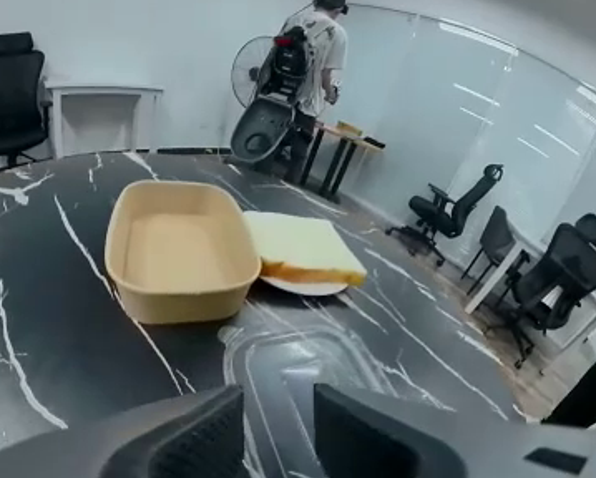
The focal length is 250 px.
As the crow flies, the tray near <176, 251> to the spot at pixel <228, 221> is 6.2 cm.
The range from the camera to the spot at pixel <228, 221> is 25.8 cm.
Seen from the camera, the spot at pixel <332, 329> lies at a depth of 22.0 cm.
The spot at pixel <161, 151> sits 241.2 cm from the camera.
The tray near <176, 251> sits 22.9 cm from the camera.
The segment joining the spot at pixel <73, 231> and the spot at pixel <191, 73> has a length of 271.9 cm.
